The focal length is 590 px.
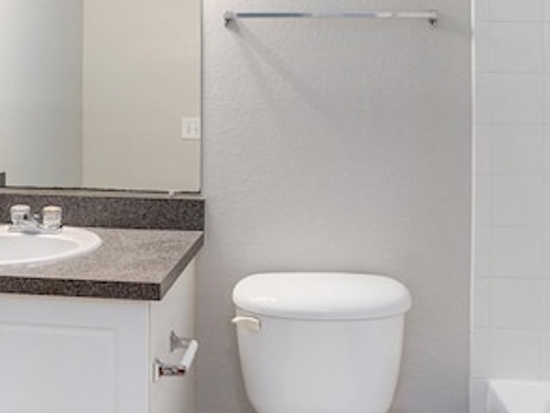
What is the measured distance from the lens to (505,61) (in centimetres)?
172

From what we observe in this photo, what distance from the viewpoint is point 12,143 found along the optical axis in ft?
6.01

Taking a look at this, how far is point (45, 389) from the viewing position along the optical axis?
4.32 ft

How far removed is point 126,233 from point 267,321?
500 millimetres

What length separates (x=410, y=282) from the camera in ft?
5.94

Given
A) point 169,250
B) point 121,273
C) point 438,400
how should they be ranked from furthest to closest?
point 438,400
point 169,250
point 121,273

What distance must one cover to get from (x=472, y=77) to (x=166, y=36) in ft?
2.99

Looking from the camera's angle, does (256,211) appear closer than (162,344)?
No

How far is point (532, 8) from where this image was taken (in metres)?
1.70

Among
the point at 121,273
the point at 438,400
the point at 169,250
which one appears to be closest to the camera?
the point at 121,273

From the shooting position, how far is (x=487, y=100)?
5.69 ft

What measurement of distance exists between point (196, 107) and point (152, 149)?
0.18m

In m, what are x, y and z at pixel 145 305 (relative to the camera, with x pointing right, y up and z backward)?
(-0.28, -0.21, -1.28)

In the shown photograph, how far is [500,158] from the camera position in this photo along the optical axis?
1753 mm

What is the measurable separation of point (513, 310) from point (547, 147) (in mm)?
484

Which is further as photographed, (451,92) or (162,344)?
(451,92)

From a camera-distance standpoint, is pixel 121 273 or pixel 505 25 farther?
pixel 505 25

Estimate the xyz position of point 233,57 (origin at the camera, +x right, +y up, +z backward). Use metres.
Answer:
(-0.13, 0.45, -1.75)

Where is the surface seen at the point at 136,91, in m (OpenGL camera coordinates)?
(-0.42, 0.35, -1.76)

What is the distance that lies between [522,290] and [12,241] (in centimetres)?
148

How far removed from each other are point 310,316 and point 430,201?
20.8 inches

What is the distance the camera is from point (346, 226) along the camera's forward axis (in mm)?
1794

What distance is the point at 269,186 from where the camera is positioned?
1789 millimetres
